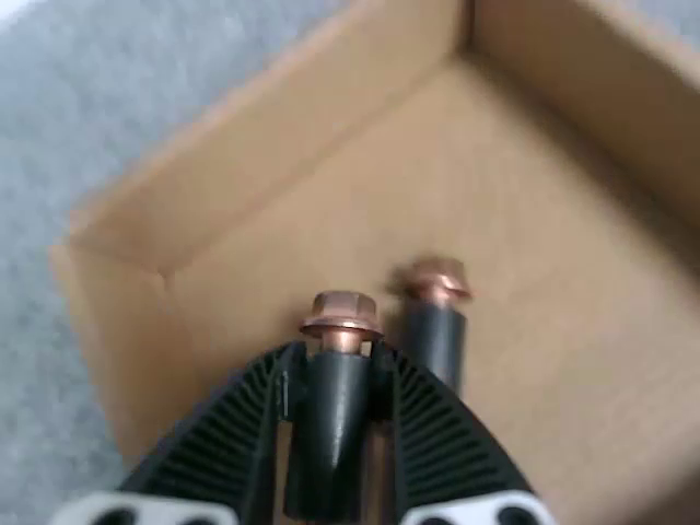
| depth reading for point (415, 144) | 17.5 cm. |
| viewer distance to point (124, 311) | 14.9 cm. |
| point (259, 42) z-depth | 21.9 cm. |
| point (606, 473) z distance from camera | 12.6 cm. |
